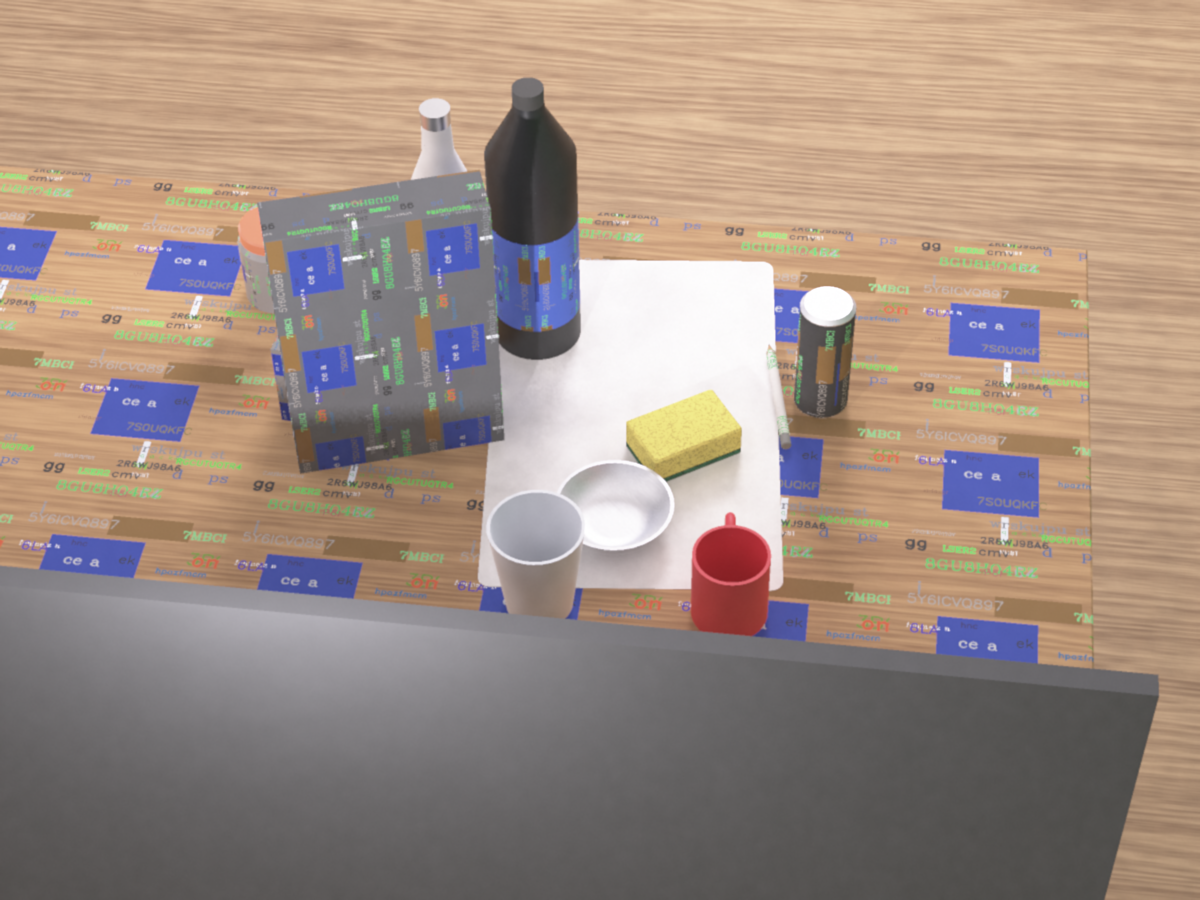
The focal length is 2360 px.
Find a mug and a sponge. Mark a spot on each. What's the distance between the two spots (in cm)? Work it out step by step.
Mug: pixel (730, 580), depth ≈ 216.6 cm
Sponge: pixel (684, 436), depth ≈ 224.9 cm
Gap across the image ≈ 13.8 cm
Depth gap = 224.9 − 216.6 = 8.3 cm
Total distance = √(gap across the image² + depth gap²) = √(13.8² + 8.3²) = 16.1 cm
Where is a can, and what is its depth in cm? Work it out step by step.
Position in the image: (824, 352)
Opposite edges: (797, 350), (851, 354)
Span in the image = √((851 − 797)² + (354 − 350)²) = 54 px
Physical span ≈ 5.1 cm
Distance from the camera = focal length × physical span / span in the image = 2360 × 5.1 / 54 = 222.9 cm
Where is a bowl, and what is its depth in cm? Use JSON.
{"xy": [619, 504], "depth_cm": 223.2}
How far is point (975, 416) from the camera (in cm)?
231.1
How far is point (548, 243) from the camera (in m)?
2.259
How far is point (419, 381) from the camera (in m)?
2.212
